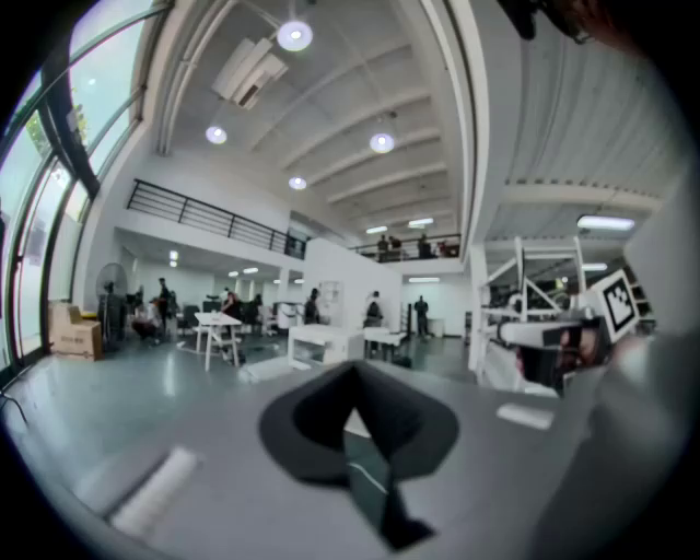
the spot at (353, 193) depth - 6.28 m
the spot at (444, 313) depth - 5.42 m
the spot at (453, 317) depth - 5.26 m
